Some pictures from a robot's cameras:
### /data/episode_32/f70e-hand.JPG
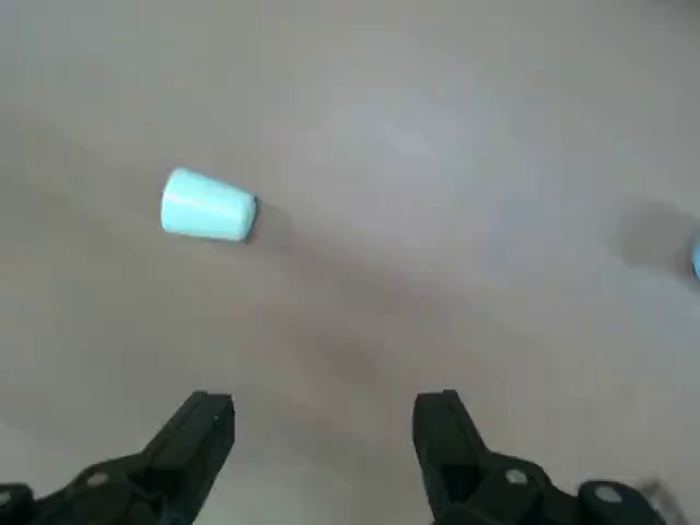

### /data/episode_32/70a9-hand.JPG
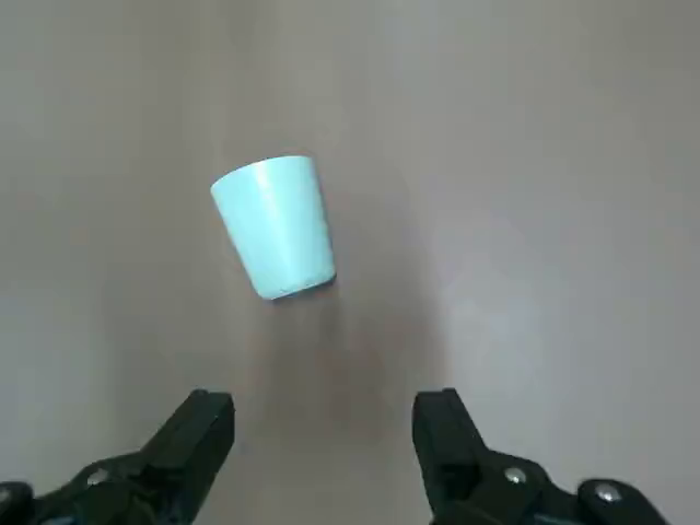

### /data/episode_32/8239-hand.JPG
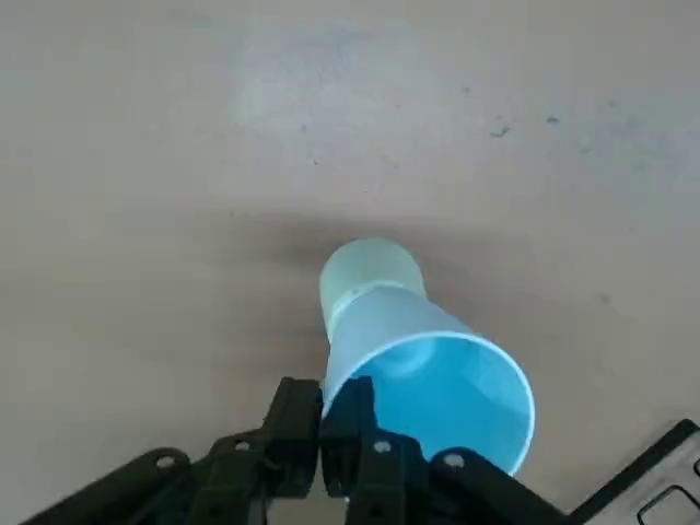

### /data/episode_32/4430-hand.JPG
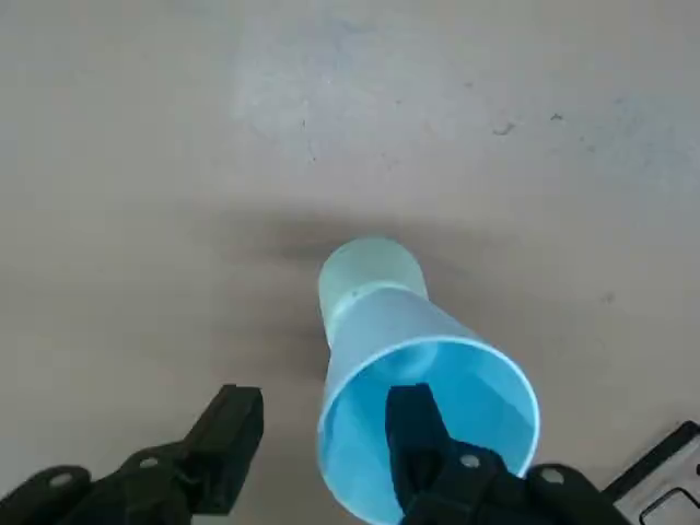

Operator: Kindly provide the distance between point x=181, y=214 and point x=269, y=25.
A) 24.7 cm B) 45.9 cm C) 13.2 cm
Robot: C)
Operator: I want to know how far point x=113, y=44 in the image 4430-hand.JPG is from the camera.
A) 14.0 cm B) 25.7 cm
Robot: B)
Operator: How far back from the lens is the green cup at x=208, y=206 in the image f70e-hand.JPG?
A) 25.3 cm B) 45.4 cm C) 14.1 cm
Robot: B)
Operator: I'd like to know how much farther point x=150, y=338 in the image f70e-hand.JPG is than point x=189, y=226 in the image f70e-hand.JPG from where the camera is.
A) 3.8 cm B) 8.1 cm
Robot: B)
